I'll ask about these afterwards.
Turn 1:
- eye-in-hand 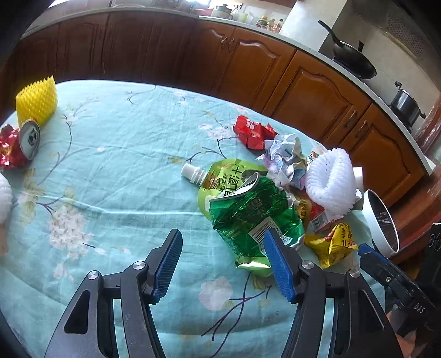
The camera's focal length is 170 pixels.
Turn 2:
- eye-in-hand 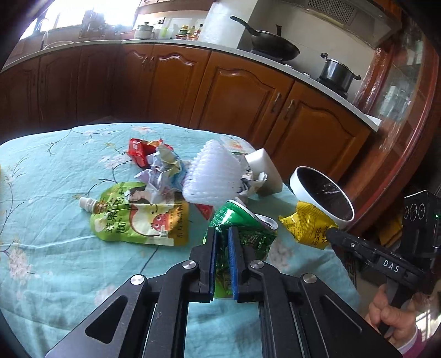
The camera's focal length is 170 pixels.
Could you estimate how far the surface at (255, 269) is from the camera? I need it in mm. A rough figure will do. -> 75mm.
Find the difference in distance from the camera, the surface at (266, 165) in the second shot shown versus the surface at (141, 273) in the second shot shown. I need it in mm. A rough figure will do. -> 116mm.
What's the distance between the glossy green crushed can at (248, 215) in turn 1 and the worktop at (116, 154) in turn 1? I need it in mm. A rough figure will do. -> 187mm.
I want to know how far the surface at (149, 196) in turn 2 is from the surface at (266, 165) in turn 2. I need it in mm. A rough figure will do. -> 185mm.
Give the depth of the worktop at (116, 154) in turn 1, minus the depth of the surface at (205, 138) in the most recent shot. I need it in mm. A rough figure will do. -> -229mm.
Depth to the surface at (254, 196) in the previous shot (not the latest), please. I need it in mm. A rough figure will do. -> 145mm.
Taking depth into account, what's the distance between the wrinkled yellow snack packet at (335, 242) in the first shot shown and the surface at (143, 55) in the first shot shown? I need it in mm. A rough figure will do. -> 1350mm.
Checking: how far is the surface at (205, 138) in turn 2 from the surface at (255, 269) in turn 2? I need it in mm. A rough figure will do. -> 393mm.
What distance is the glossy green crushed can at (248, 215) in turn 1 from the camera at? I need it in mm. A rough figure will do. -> 145mm.
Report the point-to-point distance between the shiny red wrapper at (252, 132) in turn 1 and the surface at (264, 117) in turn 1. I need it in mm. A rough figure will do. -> 156mm.
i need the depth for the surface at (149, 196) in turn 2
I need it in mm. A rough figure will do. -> 214mm.
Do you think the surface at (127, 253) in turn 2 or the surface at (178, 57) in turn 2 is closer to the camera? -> The surface at (127, 253) in turn 2.
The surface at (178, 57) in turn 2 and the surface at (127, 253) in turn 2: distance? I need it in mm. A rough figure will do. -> 998mm.
